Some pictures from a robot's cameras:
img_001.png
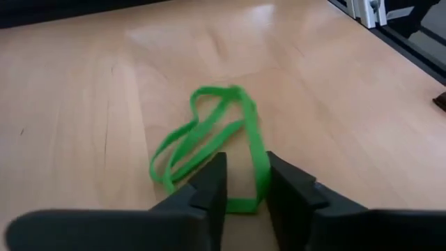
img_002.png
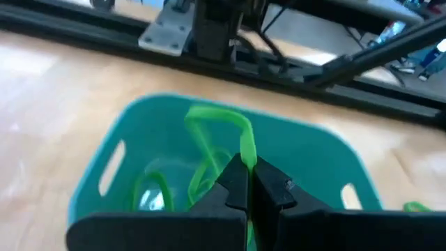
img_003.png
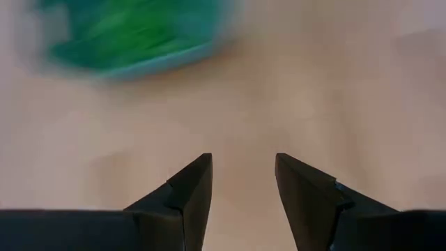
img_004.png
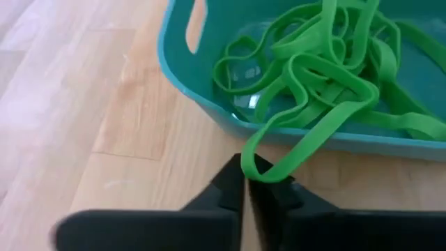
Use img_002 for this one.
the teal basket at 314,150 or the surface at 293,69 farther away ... the surface at 293,69
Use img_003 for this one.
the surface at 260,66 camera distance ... 0.214 m
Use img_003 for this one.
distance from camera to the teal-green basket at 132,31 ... 0.208 m
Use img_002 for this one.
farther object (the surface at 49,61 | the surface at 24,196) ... the surface at 49,61
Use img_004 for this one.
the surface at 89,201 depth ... 0.125 m
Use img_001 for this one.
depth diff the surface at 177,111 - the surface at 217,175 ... 0.037 m
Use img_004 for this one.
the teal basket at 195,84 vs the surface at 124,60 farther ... the surface at 124,60
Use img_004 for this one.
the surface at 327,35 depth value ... 0.099 m
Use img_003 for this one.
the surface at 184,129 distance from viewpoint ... 0.212 m
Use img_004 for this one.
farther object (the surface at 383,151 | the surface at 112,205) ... the surface at 112,205
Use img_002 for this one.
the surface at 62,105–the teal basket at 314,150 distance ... 0.217 m
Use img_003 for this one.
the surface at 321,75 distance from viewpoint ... 0.209 m
